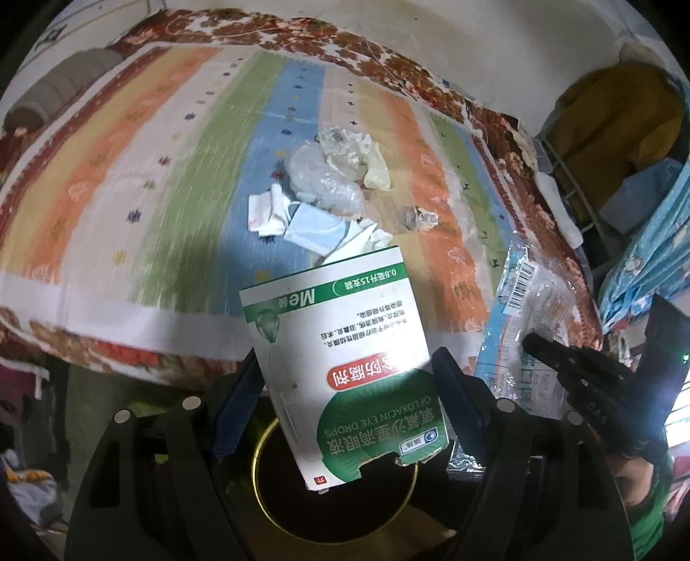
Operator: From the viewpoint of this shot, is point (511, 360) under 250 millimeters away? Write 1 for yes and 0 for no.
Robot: 1
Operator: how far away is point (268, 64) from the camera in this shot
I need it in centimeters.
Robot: Roughly 52.8 centimeters
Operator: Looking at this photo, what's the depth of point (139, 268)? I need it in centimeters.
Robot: Roughly 23.9 centimeters
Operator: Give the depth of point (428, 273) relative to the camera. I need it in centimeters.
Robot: Roughly 42.1 centimeters
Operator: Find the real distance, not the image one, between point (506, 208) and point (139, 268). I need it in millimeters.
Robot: Roughly 912 millimeters
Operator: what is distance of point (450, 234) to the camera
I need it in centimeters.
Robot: Roughly 49.5 centimeters
